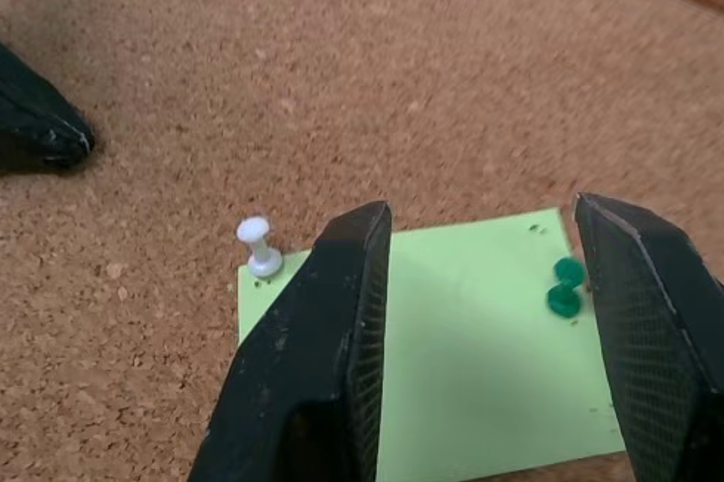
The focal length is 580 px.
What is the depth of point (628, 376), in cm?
7.9
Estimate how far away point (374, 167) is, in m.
0.153
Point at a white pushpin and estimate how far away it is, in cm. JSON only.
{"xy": [260, 244], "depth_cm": 12.8}
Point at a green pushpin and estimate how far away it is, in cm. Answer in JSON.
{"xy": [565, 286], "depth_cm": 12.6}
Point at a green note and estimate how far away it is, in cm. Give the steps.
Pixel: (466, 371)
Edge pixels: (454, 226), (501, 471)
Size in pixels = sqrt((501 - 454)^2 + (471 - 226)^2) = 249 px
True size: about 5.4 cm
Depth = focal length * true size / size in pixels = 580 * 5.4 / 249 = 12.6 cm
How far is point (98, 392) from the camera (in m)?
0.117
